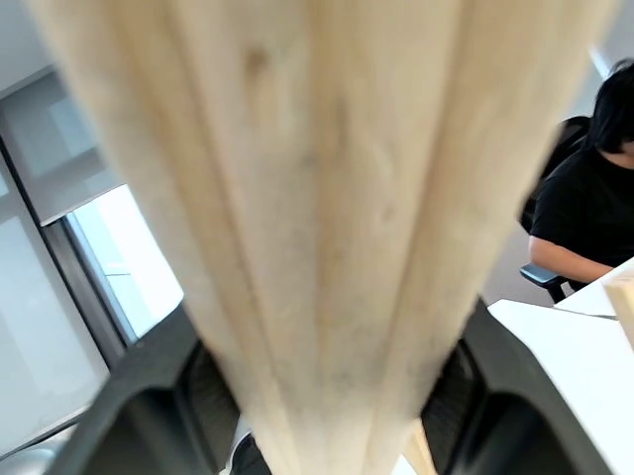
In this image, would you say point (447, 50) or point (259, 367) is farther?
point (259, 367)

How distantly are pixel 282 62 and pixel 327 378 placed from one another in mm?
54

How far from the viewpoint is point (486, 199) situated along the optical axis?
1.67 inches

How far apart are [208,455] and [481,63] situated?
3.21 inches

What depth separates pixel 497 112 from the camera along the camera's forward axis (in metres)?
0.036

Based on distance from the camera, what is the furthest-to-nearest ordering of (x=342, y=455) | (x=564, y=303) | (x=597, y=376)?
(x=564, y=303), (x=597, y=376), (x=342, y=455)

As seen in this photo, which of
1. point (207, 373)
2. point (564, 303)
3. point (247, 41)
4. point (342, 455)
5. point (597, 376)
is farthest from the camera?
point (564, 303)

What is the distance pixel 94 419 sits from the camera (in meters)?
0.046

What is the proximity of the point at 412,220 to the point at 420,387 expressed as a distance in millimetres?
39

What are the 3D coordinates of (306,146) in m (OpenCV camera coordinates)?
(-0.002, -0.013, 0.038)

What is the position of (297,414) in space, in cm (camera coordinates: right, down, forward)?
(-0.6, 3.7, 6.8)

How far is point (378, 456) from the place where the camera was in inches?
3.22

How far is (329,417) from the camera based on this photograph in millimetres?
68

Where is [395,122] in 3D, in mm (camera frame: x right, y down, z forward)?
(9, -16, 37)

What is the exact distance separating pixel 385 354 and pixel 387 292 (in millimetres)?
15

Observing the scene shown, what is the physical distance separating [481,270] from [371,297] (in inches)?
0.71

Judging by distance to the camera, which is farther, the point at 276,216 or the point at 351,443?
the point at 351,443

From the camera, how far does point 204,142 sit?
1.49 inches

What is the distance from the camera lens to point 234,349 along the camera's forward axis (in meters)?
0.059

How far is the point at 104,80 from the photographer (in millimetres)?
35

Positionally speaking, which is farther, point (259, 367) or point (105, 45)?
point (259, 367)

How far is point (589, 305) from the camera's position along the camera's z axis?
0.642 meters
